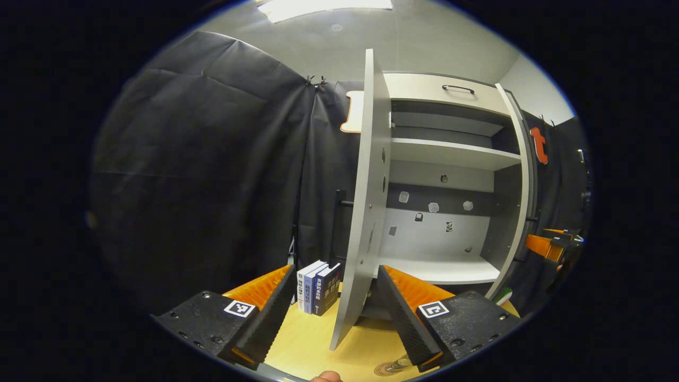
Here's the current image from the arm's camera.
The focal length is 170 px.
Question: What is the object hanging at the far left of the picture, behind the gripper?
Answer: It is a large sheet of black material, hung like a curtain.

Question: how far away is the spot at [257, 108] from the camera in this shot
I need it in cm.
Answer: Somewhere near 52.1cm.

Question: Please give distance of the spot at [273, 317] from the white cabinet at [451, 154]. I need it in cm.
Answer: Close to 59.4cm.

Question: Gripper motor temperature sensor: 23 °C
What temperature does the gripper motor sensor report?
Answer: 23 °C

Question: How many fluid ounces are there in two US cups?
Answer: 16 fluid ounces

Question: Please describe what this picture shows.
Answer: A wide-angle view past two gripper fingers shows an open, pale cabinet with a shelf, a few books standing on a wooden surface, and black sheeting in the background.

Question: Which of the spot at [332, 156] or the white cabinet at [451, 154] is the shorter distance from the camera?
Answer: It's the white cabinet at [451, 154].

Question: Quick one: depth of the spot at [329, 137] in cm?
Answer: Its depth is about 81.7cm.

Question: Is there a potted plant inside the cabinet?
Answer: No, there is not.

